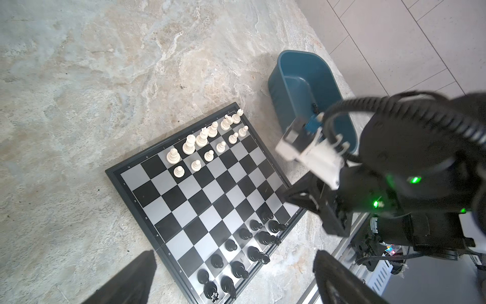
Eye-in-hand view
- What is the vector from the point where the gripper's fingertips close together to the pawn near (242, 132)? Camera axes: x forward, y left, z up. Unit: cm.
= (23.1, -1.5, 10.3)
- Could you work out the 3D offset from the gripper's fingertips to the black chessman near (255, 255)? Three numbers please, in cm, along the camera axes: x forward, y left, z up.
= (17.2, -3.4, -8.7)
